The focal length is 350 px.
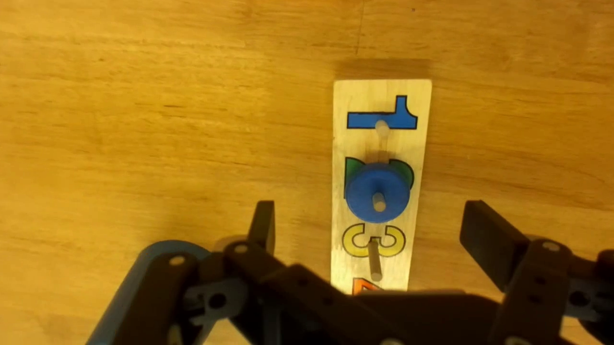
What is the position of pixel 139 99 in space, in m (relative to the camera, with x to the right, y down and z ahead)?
(-0.103, -0.046, 0.218)

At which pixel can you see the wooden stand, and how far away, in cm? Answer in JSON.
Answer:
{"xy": [359, 93], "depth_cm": 19.3}

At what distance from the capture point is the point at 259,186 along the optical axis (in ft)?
0.771

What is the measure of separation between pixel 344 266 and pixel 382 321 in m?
0.166

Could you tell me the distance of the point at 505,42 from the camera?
0.187 meters

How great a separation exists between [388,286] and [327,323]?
0.174 m

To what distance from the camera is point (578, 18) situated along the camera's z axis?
0.589 feet

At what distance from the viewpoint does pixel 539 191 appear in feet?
0.719

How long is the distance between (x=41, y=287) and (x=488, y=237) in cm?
33.4

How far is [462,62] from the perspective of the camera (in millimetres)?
193

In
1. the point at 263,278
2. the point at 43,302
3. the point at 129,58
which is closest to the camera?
the point at 263,278

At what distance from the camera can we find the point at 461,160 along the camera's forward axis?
21.5 centimetres

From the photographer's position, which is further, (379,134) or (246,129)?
(246,129)

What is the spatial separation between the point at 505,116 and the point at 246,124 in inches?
5.99

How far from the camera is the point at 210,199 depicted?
0.795 ft

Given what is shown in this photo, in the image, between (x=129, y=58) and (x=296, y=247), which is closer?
(x=129, y=58)

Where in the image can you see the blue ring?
[364,191]

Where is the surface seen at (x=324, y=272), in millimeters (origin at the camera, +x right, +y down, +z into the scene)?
(13, 72, 258)

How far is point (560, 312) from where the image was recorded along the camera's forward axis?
82 millimetres
